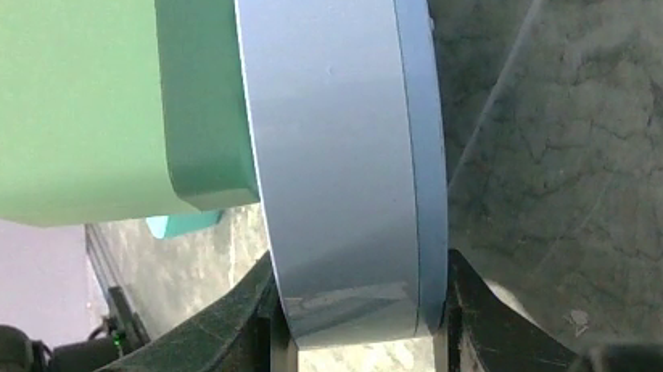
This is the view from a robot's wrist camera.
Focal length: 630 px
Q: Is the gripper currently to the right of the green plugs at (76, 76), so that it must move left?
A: yes
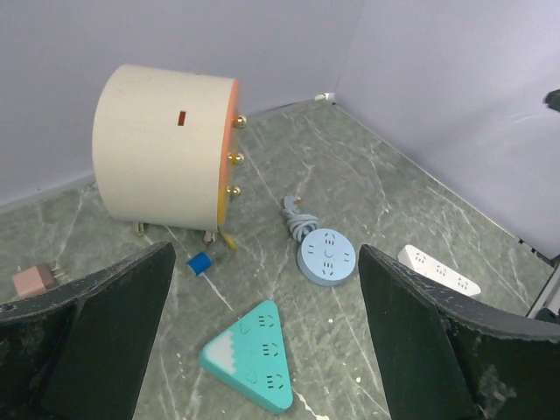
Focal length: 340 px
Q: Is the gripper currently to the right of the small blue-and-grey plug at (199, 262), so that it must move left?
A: yes
